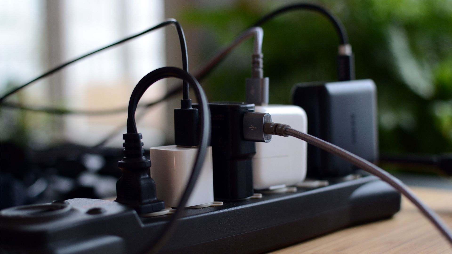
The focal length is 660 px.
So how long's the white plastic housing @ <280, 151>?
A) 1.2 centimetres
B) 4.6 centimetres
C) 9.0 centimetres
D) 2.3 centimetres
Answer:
B
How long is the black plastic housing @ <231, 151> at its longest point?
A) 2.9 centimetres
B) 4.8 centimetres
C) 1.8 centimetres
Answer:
B
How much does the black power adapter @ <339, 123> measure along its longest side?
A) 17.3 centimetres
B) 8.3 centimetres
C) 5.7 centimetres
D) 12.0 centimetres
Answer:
C
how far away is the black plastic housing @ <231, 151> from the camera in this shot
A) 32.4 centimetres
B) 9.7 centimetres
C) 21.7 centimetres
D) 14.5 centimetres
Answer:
A
